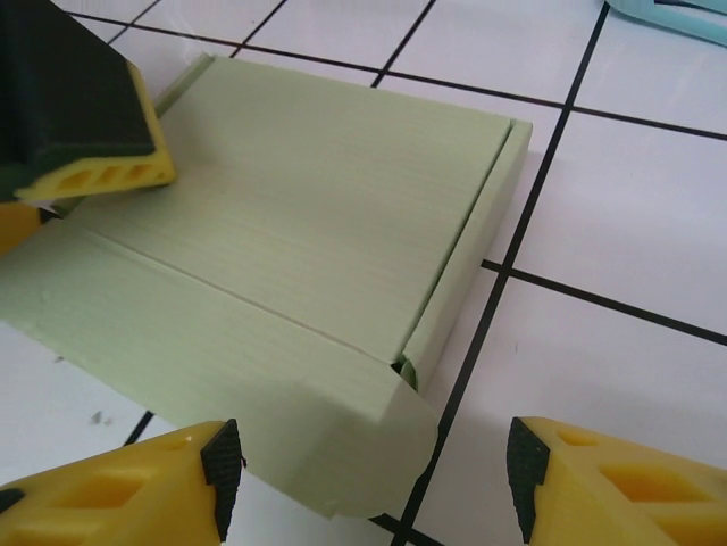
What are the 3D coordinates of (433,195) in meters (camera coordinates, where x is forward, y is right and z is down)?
(0.150, 0.023, -0.028)

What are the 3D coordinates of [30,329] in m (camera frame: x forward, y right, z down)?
(0.145, -0.109, 0.017)

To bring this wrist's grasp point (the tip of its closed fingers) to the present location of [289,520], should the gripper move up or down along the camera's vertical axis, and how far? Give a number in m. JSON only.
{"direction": "down", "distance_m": 0.042}

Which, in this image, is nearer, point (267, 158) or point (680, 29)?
point (267, 158)

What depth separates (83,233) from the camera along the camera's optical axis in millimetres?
161

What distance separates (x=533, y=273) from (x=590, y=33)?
0.160 metres

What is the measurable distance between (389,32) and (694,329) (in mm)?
225

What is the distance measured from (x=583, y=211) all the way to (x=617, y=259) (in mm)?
26

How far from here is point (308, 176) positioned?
0.161 metres

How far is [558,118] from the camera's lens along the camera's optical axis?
21.4 centimetres

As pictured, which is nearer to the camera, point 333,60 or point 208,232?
point 208,232

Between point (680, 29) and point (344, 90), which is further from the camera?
point (680, 29)

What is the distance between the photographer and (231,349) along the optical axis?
130 millimetres

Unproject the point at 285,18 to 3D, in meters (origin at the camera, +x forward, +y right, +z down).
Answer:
(0.292, -0.051, -0.170)

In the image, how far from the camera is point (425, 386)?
150 millimetres

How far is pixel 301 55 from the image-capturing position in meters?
0.269

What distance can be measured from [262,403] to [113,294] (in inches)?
2.61

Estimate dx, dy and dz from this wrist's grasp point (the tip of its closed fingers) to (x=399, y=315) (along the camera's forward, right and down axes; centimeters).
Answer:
(3.6, 0.8, -2.4)

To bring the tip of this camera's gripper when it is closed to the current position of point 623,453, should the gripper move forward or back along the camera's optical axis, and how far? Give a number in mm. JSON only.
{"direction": "back", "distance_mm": 21}

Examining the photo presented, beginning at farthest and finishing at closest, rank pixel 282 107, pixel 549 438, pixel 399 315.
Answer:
1. pixel 282 107
2. pixel 399 315
3. pixel 549 438

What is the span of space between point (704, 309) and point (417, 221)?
0.358 feet

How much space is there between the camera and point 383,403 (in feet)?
0.383

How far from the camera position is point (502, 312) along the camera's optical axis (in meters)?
0.168

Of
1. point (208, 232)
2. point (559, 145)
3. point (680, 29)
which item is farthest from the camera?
point (680, 29)

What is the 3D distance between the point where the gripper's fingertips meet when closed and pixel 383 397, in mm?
25

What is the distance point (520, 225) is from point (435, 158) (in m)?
0.053

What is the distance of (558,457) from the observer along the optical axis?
71 millimetres
